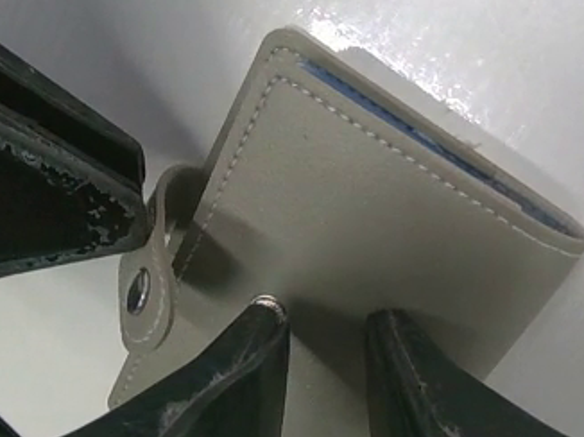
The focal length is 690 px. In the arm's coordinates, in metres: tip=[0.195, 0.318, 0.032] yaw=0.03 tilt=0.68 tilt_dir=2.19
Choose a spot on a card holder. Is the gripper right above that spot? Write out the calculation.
Card holder: pixel (335, 203)
Where the gripper would land: (336, 326)
Error right in the picture ≈ 0.001 m
Error up in the picture ≈ 0.028 m
Picture right, in the arm's axes = (cos(yaw), sin(yaw)) = (cos(0.03), sin(0.03)) = (1.000, 0.030)
Picture up, in the arm's axes = (-sin(yaw), cos(yaw)) = (-0.030, 1.000)
Move = error right × picture right + error up × picture up = 0.001 × (1.000, 0.030) + 0.028 × (-0.030, 1.000) = (0.000, 0.028) m
Target = tip + move = (0.195, 0.318) + (0.000, 0.028) = (0.195, 0.346) m
Length of the move = √(0.000² + 0.028²) = 0.028 m
Lined up (within 0.02 m)? 0.028 ≥ 0.02, so no
